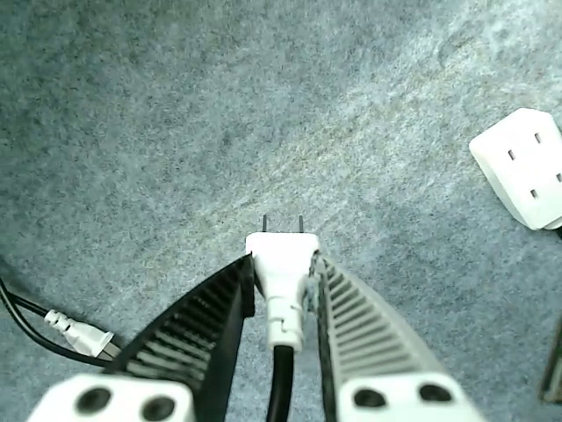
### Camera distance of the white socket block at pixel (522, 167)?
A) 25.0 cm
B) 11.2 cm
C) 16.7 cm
C

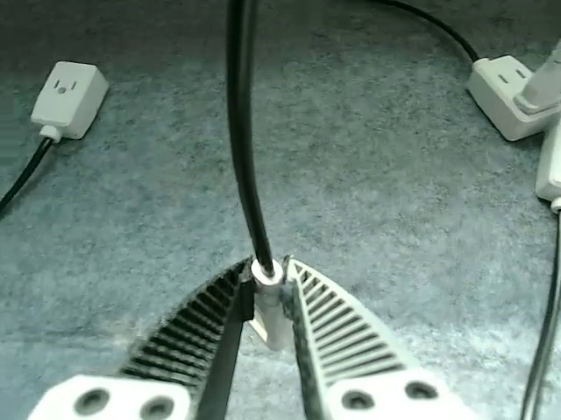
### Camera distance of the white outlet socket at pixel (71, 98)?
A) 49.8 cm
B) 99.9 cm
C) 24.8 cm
C

